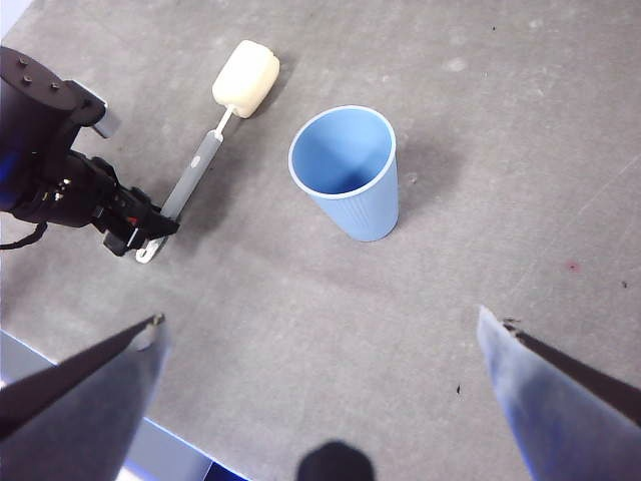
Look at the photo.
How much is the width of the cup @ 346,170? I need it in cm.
7.9 cm
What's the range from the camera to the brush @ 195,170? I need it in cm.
50.4 cm
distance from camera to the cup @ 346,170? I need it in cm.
41.1 cm
